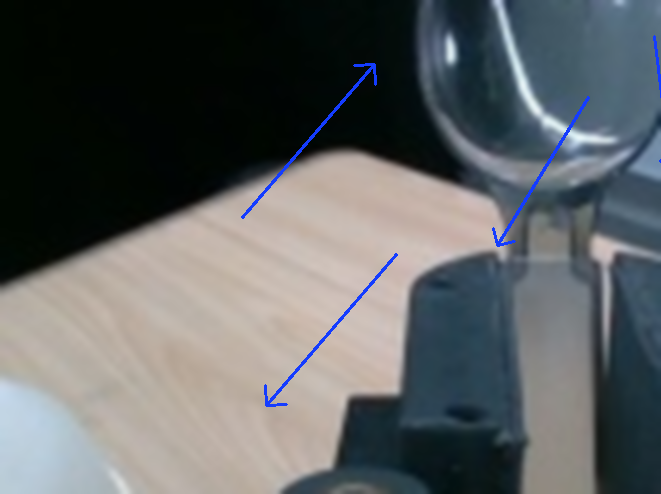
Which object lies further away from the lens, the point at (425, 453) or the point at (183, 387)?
The point at (183, 387).
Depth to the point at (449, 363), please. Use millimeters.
Approximately 82 mm.
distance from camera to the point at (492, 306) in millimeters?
Approximately 89 mm.
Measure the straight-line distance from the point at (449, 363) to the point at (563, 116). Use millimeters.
Approximately 27 mm.
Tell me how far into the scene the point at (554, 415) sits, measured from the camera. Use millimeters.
Approximately 87 mm.
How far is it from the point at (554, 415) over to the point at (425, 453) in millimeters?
Approximately 17 mm.
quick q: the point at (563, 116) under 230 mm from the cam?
Yes.
